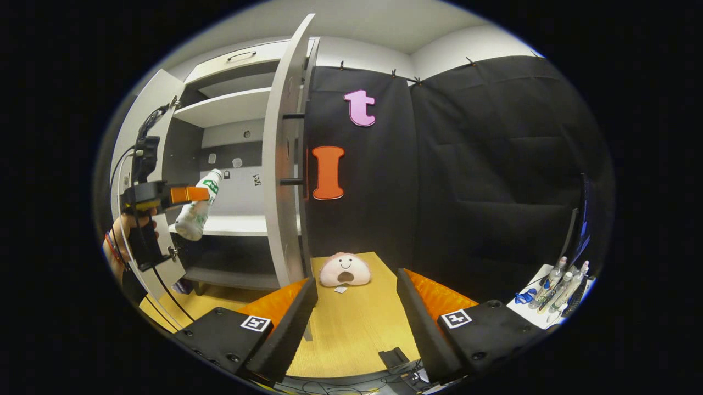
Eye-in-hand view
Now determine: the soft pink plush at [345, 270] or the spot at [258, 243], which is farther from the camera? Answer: The spot at [258, 243].
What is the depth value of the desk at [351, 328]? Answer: Roughly 42.2 centimeters.
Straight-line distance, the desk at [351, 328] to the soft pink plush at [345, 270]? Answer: Roughly 28.7 centimeters.
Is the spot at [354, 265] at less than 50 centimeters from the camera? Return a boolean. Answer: False
